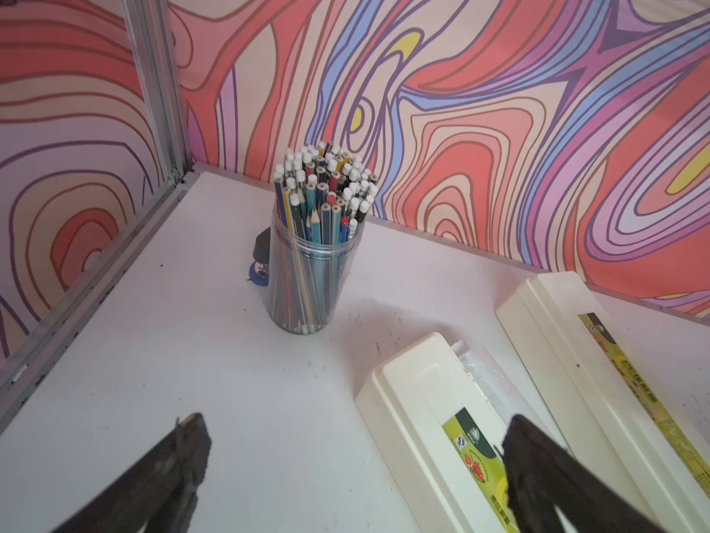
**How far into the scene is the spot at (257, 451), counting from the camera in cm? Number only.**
27.1

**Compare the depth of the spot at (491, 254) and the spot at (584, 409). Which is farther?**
spot at (491, 254)

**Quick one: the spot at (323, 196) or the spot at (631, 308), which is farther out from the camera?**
spot at (631, 308)

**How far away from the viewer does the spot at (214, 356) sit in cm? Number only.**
30.8

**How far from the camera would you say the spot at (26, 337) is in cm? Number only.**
30.2

